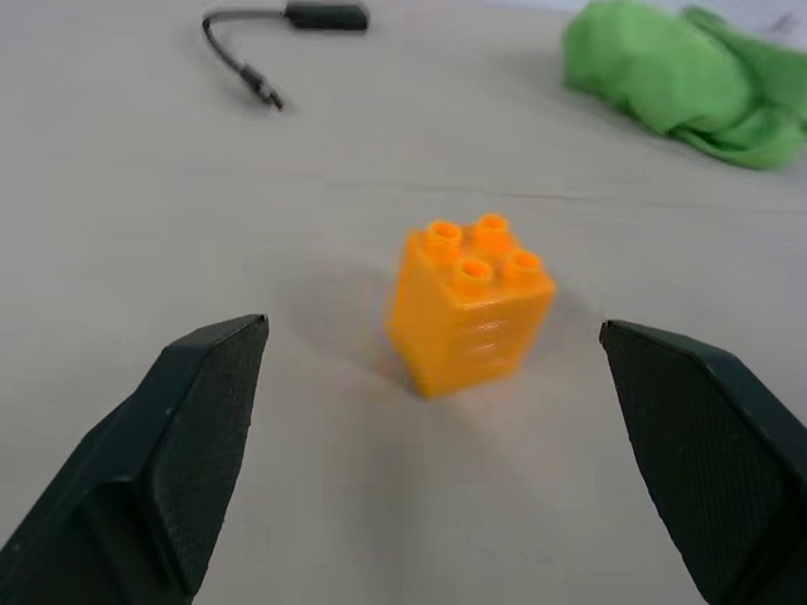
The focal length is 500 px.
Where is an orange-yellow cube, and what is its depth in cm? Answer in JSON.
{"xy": [469, 304], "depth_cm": 12.9}
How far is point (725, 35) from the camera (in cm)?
32.2
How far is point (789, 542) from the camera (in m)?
0.057
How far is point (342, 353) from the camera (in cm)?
15.5
